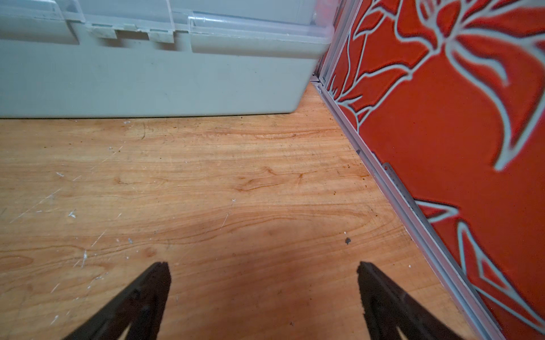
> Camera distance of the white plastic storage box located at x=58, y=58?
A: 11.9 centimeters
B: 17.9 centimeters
B: 17.9 centimeters
